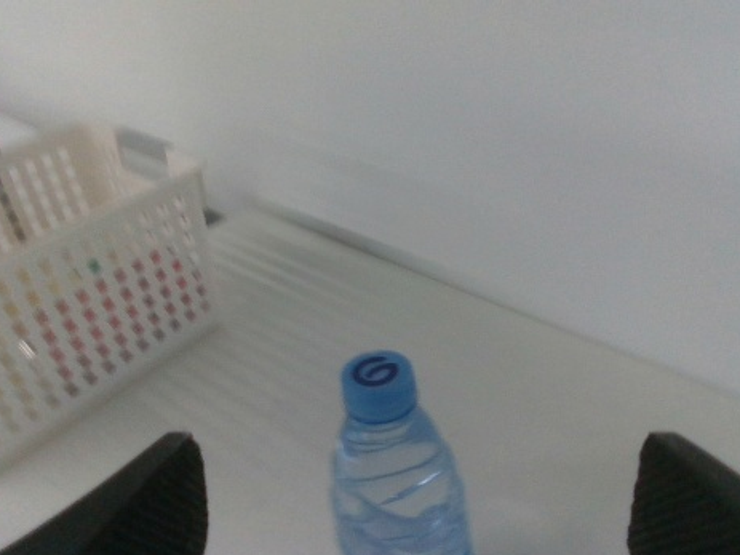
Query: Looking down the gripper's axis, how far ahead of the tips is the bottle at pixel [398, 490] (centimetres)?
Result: 15.2 centimeters
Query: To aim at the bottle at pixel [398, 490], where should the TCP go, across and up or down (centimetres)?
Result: Left 0.1 centimeters, down 10.8 centimeters
